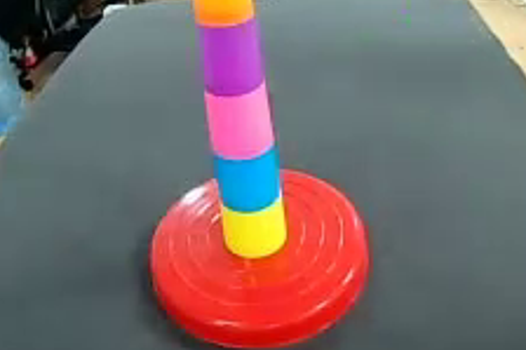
Tell me the width of the purple cylinder @ <228, 50> in the real world. Use cm. Tell me briefly.
=> Probably around 3.4 cm.
Depth of the purple cylinder @ <228, 50> from the viewer in cm? Tell me briefly.
=> Roughly 26.3 cm.
